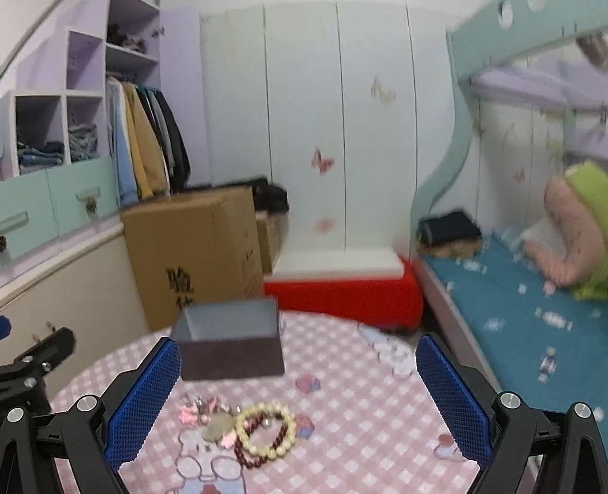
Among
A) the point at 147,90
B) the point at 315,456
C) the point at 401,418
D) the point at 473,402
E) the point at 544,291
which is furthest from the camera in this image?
the point at 147,90

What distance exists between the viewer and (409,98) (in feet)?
4.59

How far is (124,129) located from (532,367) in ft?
5.55

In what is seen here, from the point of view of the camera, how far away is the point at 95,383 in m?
0.33

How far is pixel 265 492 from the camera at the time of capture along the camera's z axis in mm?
202

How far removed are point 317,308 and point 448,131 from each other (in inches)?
47.55

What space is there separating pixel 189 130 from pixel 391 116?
109.8 centimetres

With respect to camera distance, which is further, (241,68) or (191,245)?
(241,68)

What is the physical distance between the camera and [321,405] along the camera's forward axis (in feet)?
1.01

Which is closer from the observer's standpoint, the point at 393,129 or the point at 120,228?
the point at 120,228

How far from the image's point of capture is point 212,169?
1.62 meters

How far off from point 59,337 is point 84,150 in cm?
118.1

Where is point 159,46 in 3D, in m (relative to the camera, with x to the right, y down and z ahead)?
(-0.819, -1.175, 1.281)

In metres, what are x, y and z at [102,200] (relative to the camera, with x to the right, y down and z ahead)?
(-0.809, -0.197, 0.986)

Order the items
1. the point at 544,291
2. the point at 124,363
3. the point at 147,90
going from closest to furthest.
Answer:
1. the point at 124,363
2. the point at 544,291
3. the point at 147,90

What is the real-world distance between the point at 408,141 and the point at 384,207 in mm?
398

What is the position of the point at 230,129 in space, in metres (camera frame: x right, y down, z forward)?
(-0.407, -0.660, 1.537)

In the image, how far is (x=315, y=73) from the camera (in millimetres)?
1403

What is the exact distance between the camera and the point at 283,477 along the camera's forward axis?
0.714 feet

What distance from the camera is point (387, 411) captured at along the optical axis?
0.946ft

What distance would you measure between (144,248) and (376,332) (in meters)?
0.92

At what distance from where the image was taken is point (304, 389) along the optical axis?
0.33 m

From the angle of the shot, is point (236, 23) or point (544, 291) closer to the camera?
point (544, 291)
